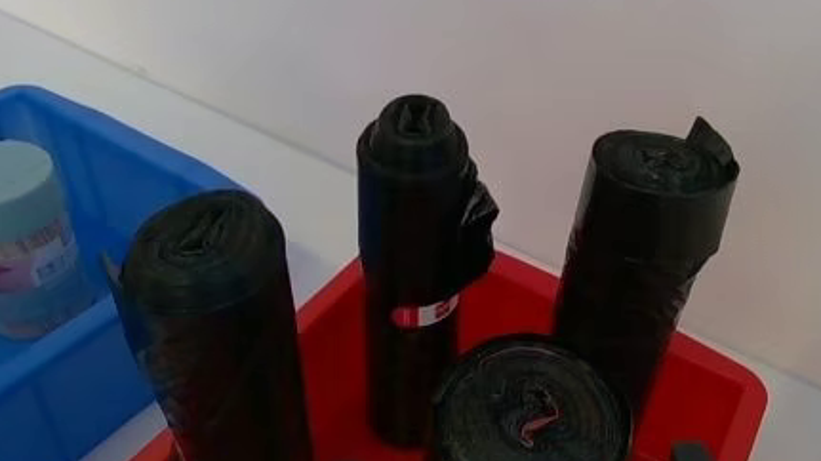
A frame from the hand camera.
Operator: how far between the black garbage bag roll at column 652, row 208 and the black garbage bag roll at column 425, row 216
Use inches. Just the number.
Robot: 2.9
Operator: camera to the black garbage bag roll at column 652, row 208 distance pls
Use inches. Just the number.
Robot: 9.1
